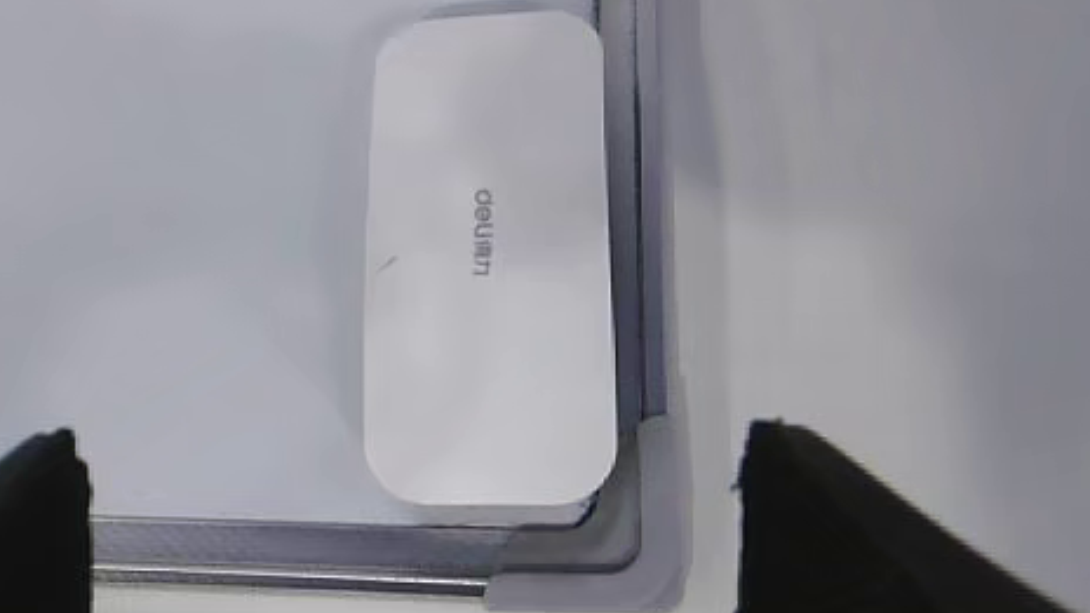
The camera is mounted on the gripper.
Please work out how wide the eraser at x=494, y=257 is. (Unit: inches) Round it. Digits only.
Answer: 3
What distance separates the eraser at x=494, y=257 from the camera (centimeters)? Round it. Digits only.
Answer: 32
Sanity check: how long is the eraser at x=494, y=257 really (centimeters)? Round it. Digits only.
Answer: 14
